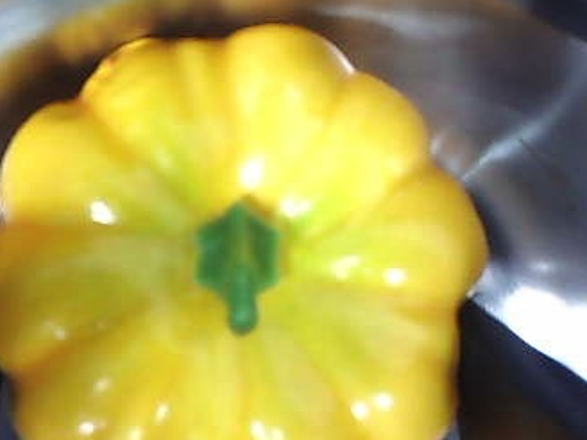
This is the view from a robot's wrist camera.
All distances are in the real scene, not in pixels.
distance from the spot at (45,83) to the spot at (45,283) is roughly 2.9cm
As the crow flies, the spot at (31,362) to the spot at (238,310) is 2.7cm.
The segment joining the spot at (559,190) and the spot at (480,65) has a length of 2.7cm.
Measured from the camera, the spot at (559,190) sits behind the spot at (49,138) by 2.9cm.
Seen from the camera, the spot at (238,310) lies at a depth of 9.8cm.
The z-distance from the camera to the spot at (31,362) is 10.0cm.
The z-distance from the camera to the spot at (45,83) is 11.0cm.
